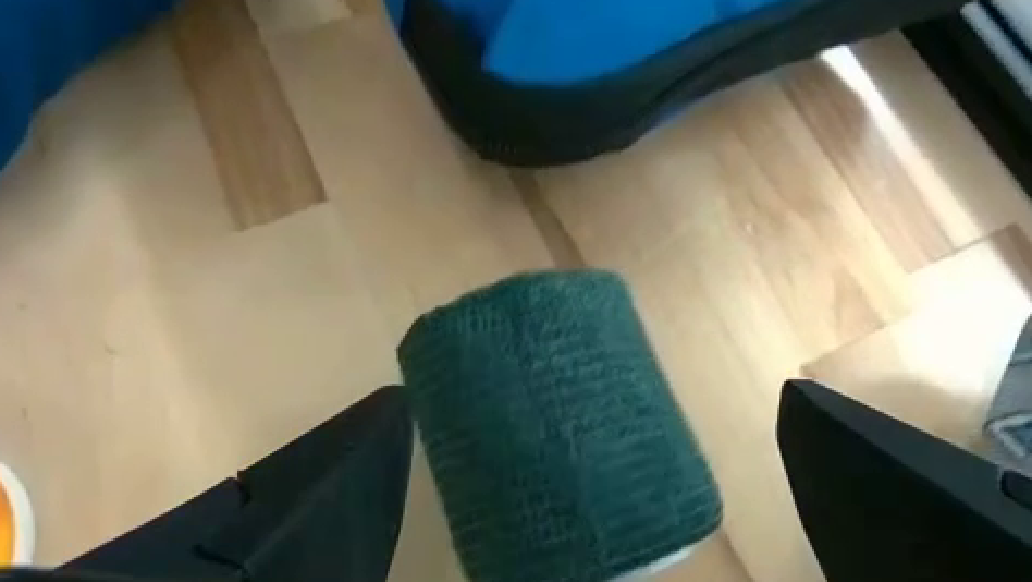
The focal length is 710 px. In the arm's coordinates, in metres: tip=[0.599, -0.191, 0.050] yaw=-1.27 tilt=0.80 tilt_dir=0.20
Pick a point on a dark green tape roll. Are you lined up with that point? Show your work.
Dark green tape roll: pixel (556, 469)
Spot straight below the gripper: (608, 440)
Error right in the image ≈ -0.009 m
Error up in the image ≈ -0.005 m
Image right, in the arm's axes = (cos(yaw), sin(yaw)) = (cos(-1.27), sin(-1.27)) = (0.296, -0.955)
Image up, in the arm's axes = (-sin(yaw), cos(yaw)) = (0.955, 0.296)
Move = error right × image right + error up × image up = -0.009 × (0.296, -0.955) + (-0.005) × (0.955, 0.296) = (-0.007, 0.007) m
Goal = tip + move = (0.599, -0.191) + (-0.007, 0.007) = (0.592, -0.184) m
Length of the move = √((-0.007)² + 0.007²) = 0.010 m
Lined up (within 0.02 m)? 0.010 < 0.02, so yes
